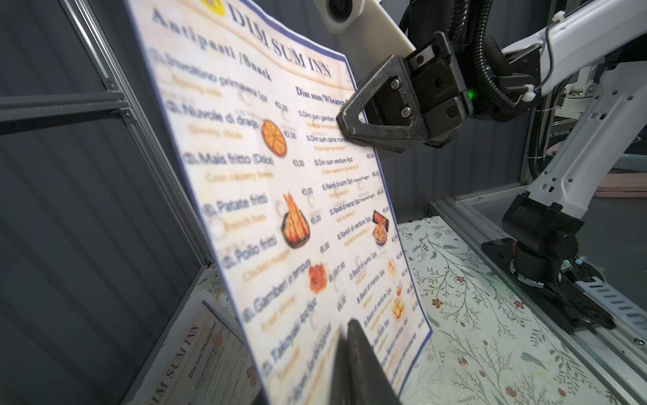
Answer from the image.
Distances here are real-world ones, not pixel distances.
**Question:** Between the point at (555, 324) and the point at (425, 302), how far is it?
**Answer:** 185mm

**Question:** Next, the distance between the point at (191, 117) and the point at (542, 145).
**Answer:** 859mm

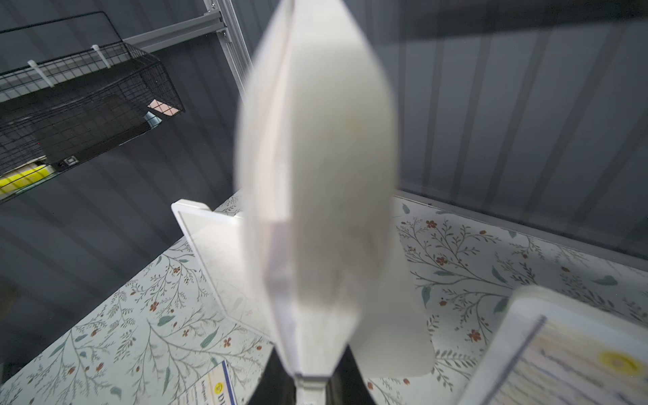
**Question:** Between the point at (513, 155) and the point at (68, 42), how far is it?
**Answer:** 758mm

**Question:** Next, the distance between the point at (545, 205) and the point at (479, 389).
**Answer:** 348mm

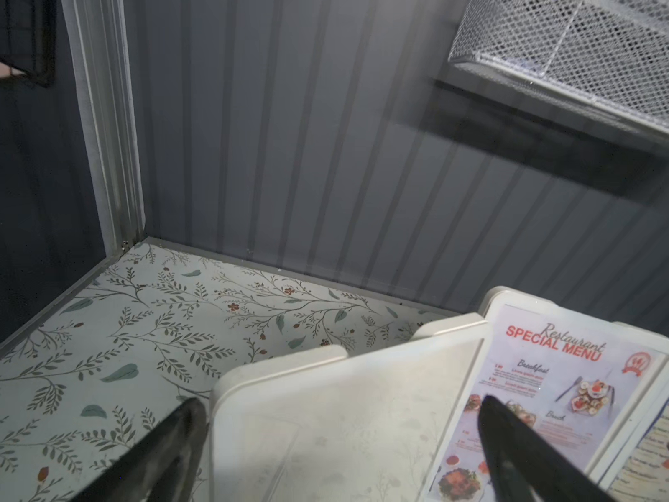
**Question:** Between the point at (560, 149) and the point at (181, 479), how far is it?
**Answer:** 544mm

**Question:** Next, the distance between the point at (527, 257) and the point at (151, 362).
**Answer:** 598mm

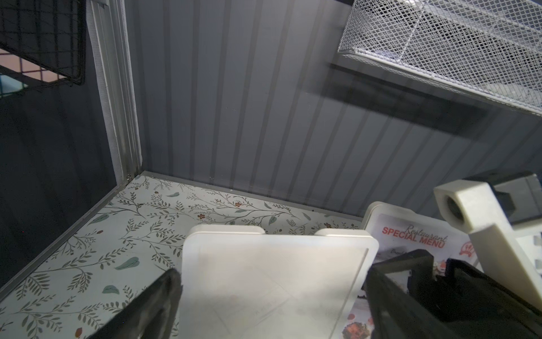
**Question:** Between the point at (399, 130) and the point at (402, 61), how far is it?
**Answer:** 228mm

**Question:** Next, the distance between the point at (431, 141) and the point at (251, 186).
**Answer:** 469mm

